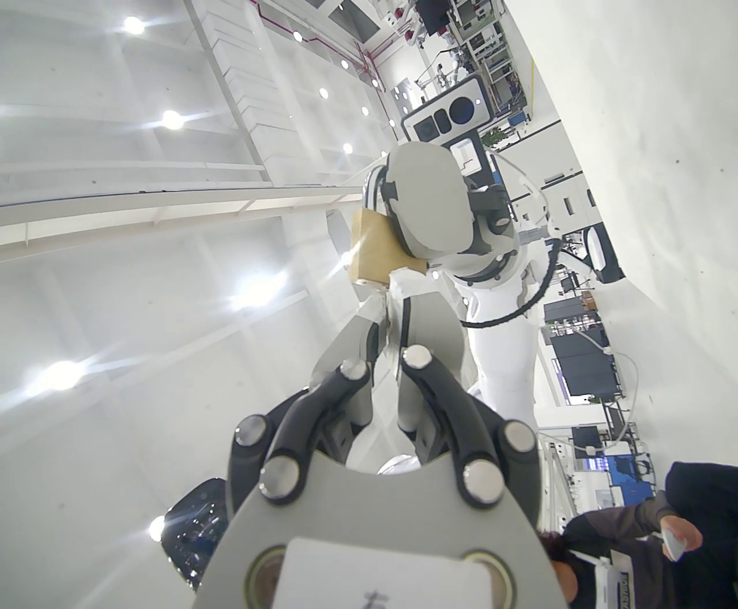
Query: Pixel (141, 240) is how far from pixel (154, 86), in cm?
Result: 187.7
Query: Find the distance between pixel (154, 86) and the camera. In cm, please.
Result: 291.8
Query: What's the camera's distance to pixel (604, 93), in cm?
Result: 24.9
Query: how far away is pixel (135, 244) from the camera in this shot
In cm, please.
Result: 253.9
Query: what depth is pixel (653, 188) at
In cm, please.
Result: 23.1
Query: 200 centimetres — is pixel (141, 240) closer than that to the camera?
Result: Nope
